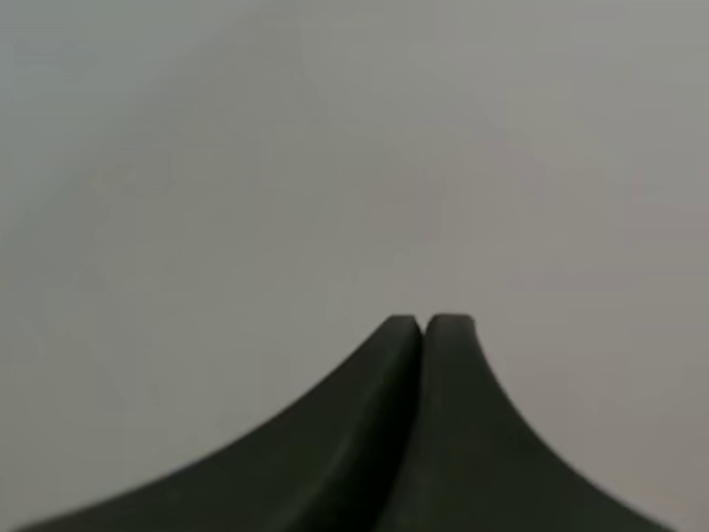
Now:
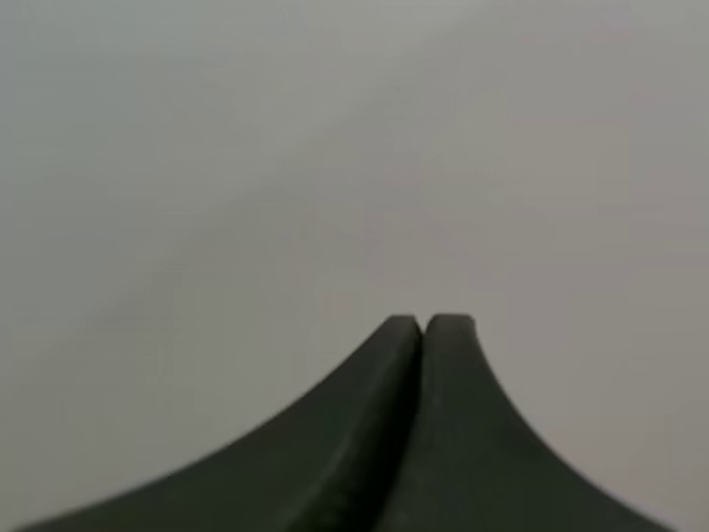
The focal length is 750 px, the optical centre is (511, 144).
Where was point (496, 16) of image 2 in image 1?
out of view
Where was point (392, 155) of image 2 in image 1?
[356, 31]
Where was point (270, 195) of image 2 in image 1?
[192, 86]
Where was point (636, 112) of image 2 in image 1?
out of view
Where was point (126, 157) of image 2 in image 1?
out of view
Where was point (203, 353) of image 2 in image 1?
[123, 289]
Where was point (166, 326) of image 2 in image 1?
[71, 257]
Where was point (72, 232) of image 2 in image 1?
out of view
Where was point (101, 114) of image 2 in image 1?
out of view
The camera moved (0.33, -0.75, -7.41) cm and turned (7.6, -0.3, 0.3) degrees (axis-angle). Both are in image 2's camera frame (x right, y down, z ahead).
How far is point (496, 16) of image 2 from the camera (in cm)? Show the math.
Same point in image 1: out of view, so can't triangulate
Depth: about 26.7 cm
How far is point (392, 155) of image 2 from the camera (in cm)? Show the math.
Same point in image 1: (356, 31)
Lens distortion: small
Without the rotation = (356, 31) rotated by (-7.6, 0.3, -0.3) degrees = (361, 132)
Parallax in x = 361 - 392 = -31 px
Pixels from centre = 361 - 511 = -150 px
Depth = (focal length * move right - pixels from centre * move ahead) / parallax = (750 * 0.33 - (-150) * (-7.41)) / (-31) = (247.5 - 1111.5) / (-31) = -864 / (-31) = 27.9 cm
